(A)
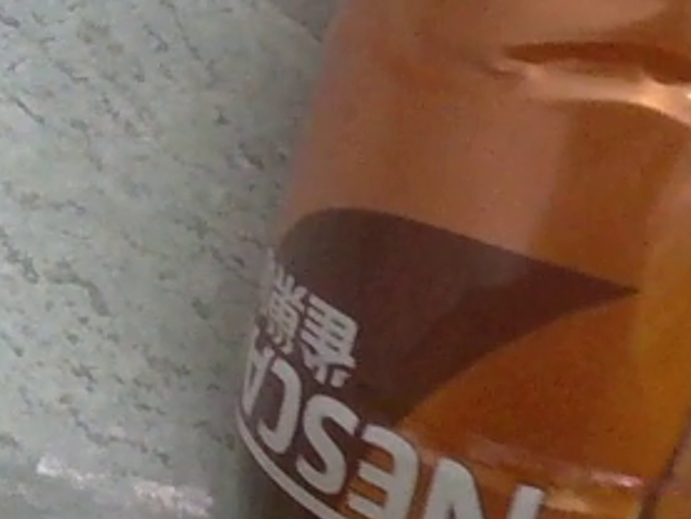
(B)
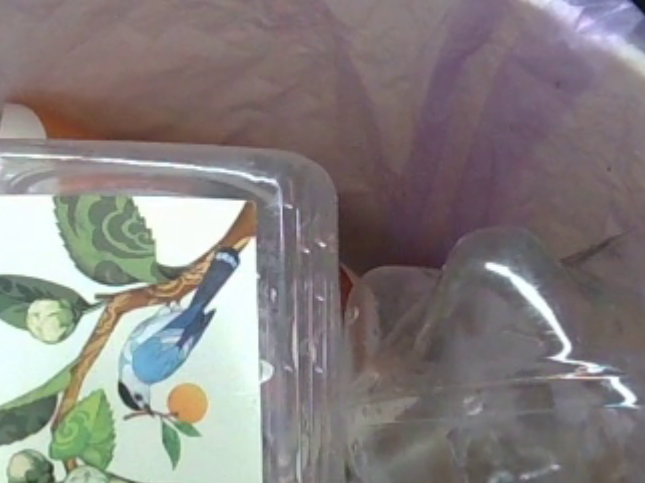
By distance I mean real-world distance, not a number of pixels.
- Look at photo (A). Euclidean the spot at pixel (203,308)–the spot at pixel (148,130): 2.5 cm.
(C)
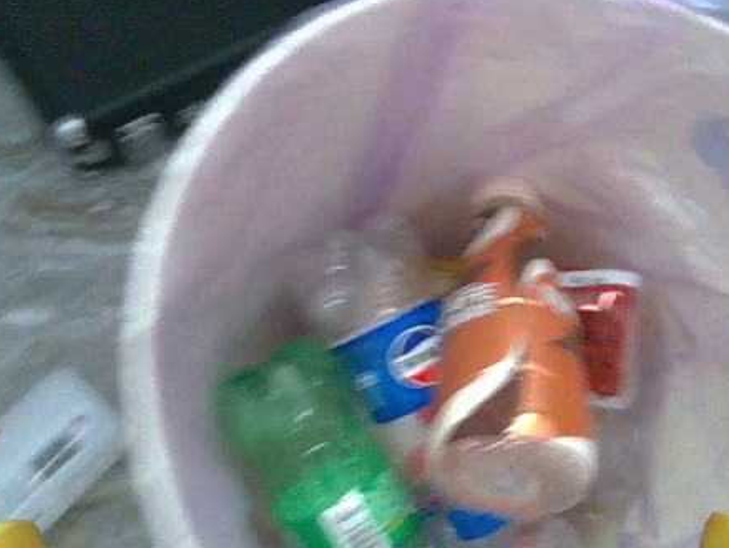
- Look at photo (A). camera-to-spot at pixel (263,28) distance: 12.9 cm.
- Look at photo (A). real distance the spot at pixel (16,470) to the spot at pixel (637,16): 10.1 cm.
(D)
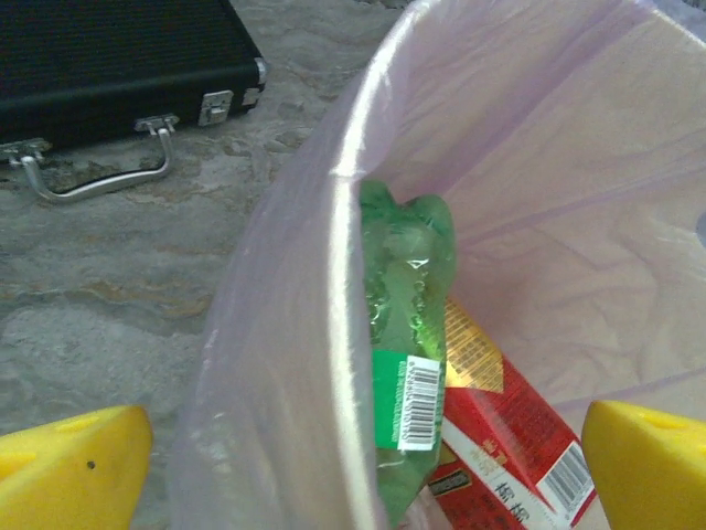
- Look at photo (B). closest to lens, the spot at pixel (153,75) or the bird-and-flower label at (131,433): The bird-and-flower label at (131,433).
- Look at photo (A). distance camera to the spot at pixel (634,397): 8.3 cm.
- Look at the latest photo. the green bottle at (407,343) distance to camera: 16.0 cm.
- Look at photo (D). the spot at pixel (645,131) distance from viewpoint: 20.7 cm.
